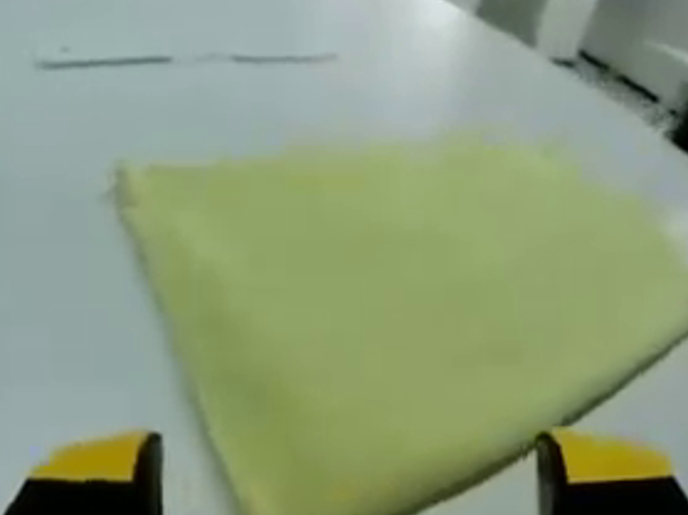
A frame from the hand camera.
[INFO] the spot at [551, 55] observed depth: 402.7 cm
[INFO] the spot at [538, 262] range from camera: 31.2 cm
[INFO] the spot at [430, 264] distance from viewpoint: 28.5 cm
